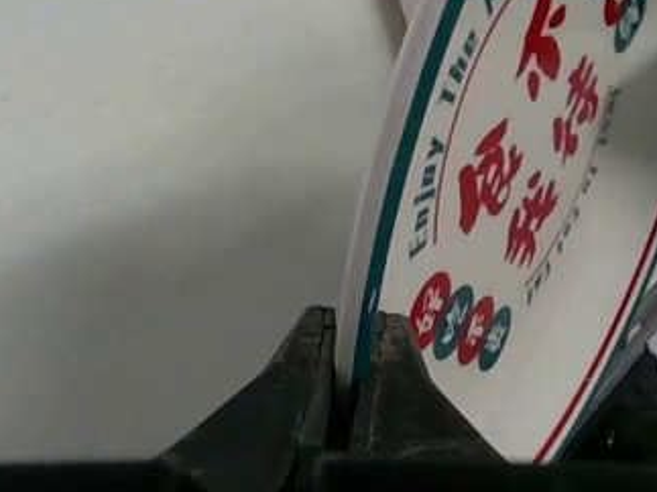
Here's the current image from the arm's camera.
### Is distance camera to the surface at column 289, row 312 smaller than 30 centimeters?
No

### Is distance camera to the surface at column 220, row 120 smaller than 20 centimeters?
No

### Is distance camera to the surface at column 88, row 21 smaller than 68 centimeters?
Yes

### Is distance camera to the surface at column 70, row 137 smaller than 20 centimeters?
No

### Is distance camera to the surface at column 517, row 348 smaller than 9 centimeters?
No

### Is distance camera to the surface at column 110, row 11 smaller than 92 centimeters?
Yes

